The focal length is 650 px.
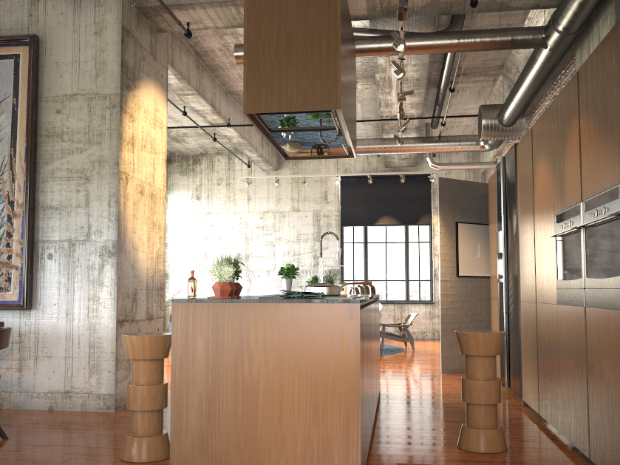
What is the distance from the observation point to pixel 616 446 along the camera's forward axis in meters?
4.24

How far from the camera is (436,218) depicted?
1778cm

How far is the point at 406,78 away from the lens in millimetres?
10479

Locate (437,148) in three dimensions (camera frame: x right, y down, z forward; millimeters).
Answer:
(2661, -1738, 13731)

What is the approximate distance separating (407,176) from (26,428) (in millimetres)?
13297

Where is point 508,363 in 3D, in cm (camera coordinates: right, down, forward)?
(251, 166, 831)

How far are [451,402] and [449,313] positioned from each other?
295 cm

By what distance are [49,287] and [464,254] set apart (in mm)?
6460

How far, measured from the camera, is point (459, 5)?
307 inches

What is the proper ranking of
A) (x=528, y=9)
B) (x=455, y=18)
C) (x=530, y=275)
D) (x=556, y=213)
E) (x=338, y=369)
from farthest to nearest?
(x=455, y=18)
(x=528, y=9)
(x=530, y=275)
(x=556, y=213)
(x=338, y=369)

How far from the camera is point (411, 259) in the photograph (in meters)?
17.9

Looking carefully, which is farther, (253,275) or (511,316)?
(253,275)

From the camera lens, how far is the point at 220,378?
4234 millimetres

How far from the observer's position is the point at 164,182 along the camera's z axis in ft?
28.4

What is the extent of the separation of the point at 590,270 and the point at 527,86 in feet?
17.4

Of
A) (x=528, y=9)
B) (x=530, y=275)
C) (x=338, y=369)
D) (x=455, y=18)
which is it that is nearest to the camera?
(x=338, y=369)

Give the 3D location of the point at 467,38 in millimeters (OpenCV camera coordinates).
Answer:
(1904, -2351, 8010)

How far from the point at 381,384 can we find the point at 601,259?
5.12 metres

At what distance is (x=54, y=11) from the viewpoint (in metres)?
7.52

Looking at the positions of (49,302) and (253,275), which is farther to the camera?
(253,275)

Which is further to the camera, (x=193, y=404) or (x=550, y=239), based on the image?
(x=550, y=239)

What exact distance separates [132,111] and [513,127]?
7.01 m

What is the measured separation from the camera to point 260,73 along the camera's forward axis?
4438mm
